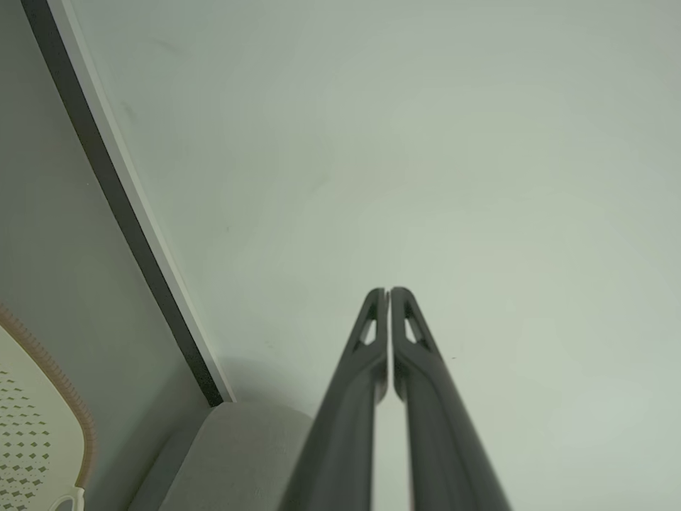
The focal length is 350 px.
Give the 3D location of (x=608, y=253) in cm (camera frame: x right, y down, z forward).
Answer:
(48.4, -0.6, 56.6)

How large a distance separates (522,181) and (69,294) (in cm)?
73.4

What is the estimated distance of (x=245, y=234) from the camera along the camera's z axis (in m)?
0.649

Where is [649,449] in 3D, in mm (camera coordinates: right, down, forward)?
(850, 537, 809)

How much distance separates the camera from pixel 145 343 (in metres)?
0.708

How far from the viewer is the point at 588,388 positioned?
0.726m

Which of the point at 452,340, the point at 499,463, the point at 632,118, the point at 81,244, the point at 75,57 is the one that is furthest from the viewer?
the point at 499,463

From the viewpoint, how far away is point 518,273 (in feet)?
2.010

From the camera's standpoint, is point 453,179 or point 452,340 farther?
point 452,340

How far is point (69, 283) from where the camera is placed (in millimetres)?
568

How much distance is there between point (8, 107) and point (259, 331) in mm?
524

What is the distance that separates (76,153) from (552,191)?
771 mm

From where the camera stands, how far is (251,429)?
26.04 inches

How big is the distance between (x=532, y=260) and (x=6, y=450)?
2.580 feet

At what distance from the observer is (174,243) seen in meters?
0.679

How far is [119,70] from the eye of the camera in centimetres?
54.1

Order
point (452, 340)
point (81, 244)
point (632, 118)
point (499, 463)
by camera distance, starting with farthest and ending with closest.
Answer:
1. point (499, 463)
2. point (452, 340)
3. point (81, 244)
4. point (632, 118)

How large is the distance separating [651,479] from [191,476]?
125.6 cm

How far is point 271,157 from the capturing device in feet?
1.879

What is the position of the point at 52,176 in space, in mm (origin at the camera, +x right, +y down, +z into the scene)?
(-427, -117, 550)

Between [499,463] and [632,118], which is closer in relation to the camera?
[632,118]

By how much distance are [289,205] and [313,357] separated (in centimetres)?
36.0
